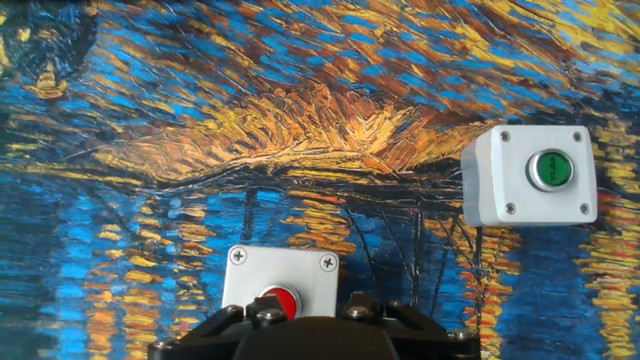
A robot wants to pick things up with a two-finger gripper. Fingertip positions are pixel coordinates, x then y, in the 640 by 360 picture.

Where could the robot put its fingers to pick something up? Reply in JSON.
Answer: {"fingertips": [[517, 120], [544, 235]]}

